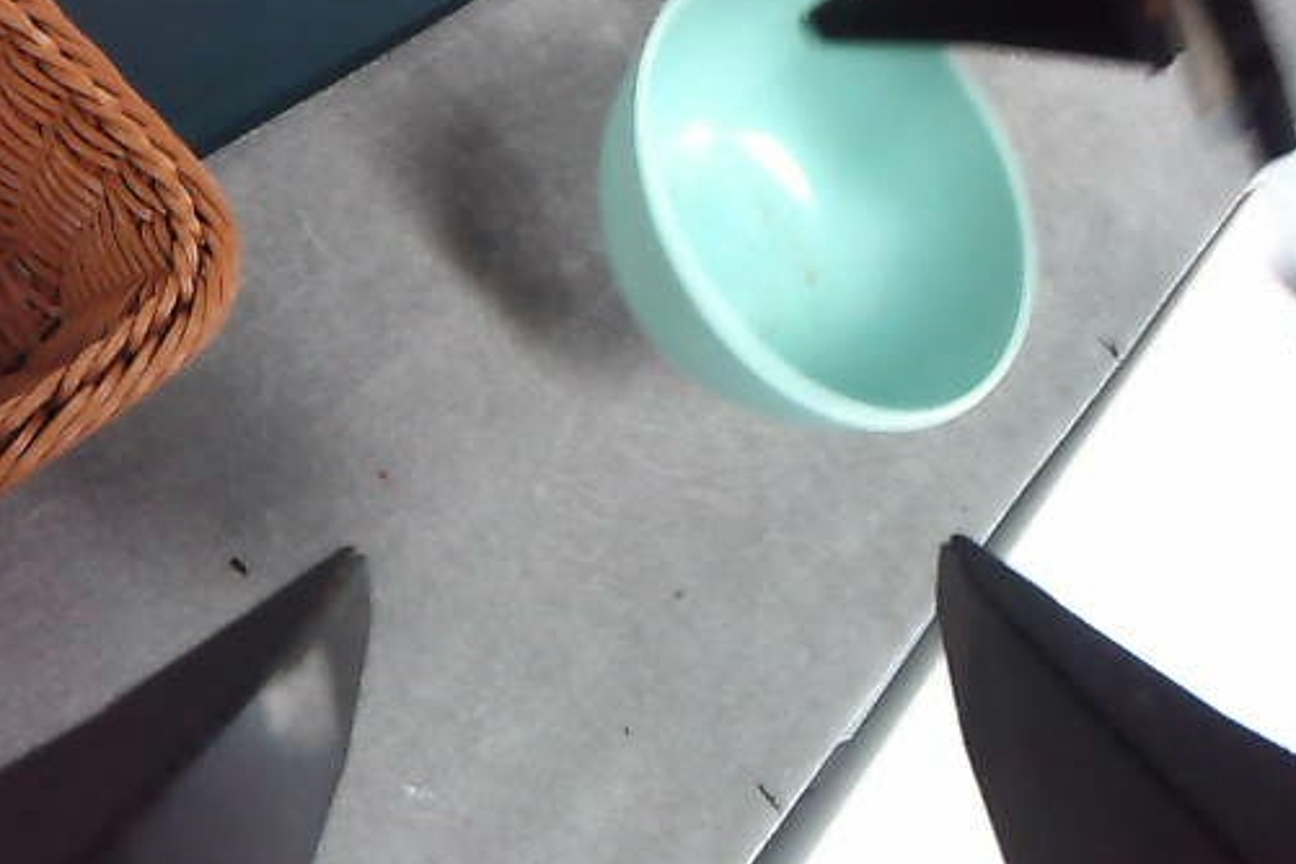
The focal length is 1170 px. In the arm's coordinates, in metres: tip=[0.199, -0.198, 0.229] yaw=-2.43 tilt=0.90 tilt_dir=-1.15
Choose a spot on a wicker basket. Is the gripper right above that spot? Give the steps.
Wicker basket: pixel (27, 247)
Where the gripper would land: (392, 780)
Offset right in the image: about -0.107 m
Offset up in the image: about 0.119 m
Image right, in the arm's axes = (cos(yaw), sin(yaw)) = (cos(-2.43), sin(-2.43)) = (-0.757, -0.653)
Image up, in the arm's axes = (-sin(yaw), cos(yaw)) = (0.653, -0.757)
Move = offset right * image right + offset up * image up = -0.107 * (-0.757, -0.653) + 0.119 * (0.653, -0.757) = (0.159, -0.020) m
Target = tip + move = (0.199, -0.198) + (0.159, -0.020) = (0.358, -0.218) m
Length of the move = sqrt(0.159^2 + (-0.020)^2) = 0.160 m
Lined up (within 0.02 m)? 0.160 >= 0.02, so no
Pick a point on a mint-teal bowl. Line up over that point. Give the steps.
Mint-teal bowl: pixel (813, 203)
Where the gripper would land: (392, 780)
Offset right in the image: about 0.102 m
Offset up in the image: about 0.159 m
Image right, in the arm's axes = (cos(yaw), sin(yaw)) = (cos(-2.43), sin(-2.43)) = (-0.757, -0.653)
Image up, in the arm's axes = (-sin(yaw), cos(yaw)) = (0.653, -0.757)
Move = offset right * image right + offset up * image up = 0.102 * (-0.757, -0.653) + 0.159 * (0.653, -0.757) = (0.027, -0.187) m
Target = tip + move = (0.199, -0.198) + (0.027, -0.187) = (0.226, -0.385) m
Length of the move = sqrt(0.027^2 + (-0.187)^2) = 0.189 m
Already lined up (within 0.02 m)? 0.189 >= 0.02, so no
